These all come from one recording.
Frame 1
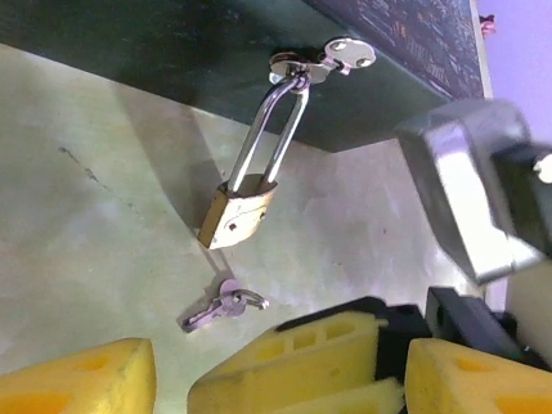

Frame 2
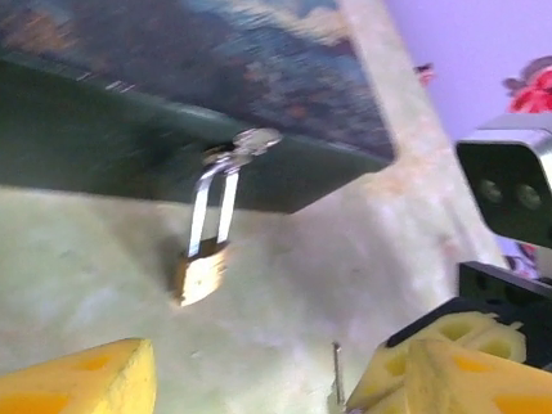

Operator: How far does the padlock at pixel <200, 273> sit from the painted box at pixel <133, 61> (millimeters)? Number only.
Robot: 111
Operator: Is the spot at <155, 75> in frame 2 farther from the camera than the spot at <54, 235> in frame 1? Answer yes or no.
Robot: yes
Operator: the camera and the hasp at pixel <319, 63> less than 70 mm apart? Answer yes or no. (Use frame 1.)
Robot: no
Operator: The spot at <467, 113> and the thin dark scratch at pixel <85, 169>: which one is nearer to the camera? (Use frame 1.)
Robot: spot at <467, 113>
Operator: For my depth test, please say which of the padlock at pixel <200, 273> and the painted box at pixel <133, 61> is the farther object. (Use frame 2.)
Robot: padlock
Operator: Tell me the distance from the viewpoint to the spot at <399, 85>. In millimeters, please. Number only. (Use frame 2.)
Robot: 633
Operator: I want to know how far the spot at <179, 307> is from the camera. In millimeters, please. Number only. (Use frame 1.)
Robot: 191
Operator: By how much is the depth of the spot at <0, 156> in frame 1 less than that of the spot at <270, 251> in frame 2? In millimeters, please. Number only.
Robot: 175
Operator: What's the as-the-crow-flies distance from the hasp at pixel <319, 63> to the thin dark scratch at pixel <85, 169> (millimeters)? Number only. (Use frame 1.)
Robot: 85
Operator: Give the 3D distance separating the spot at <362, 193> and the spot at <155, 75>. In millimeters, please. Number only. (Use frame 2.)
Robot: 289
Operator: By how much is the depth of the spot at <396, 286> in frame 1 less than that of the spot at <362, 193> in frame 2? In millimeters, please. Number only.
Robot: 109
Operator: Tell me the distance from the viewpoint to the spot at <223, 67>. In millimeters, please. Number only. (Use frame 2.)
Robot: 214
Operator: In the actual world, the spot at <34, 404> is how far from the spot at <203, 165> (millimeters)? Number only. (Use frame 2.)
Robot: 174
